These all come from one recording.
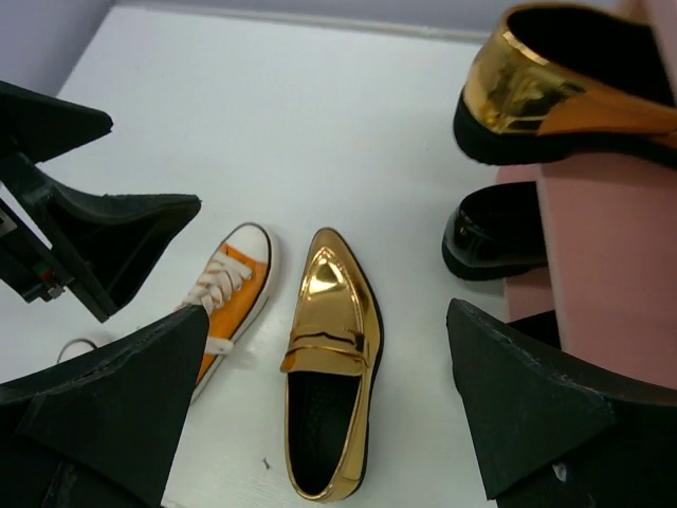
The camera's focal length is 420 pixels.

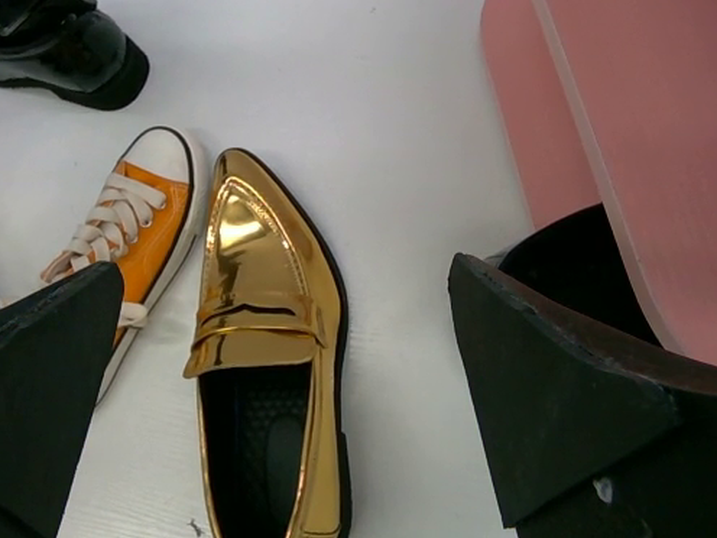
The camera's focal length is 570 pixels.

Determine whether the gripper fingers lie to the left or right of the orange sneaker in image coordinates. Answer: Right
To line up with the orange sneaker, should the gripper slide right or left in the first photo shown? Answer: Left
